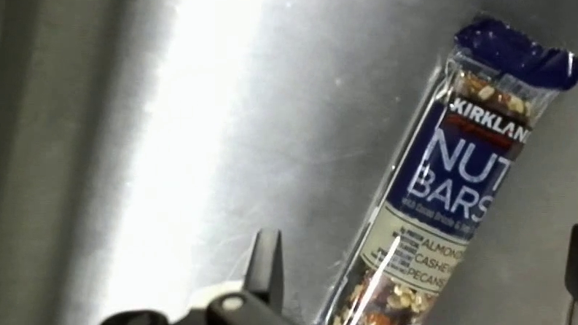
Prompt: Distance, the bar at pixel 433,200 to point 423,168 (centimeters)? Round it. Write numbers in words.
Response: One centimetre.

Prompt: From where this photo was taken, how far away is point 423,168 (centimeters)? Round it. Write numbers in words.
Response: Eighteen centimetres.

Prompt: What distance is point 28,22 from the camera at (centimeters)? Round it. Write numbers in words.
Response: Seventeen centimetres.

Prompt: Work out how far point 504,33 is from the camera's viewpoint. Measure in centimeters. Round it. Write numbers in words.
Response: Seventeen centimetres.

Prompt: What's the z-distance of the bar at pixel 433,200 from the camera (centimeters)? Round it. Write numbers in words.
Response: Eighteen centimetres.

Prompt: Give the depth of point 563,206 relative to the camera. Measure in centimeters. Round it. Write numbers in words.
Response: Twenty centimetres.

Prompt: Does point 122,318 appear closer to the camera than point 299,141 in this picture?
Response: Yes.

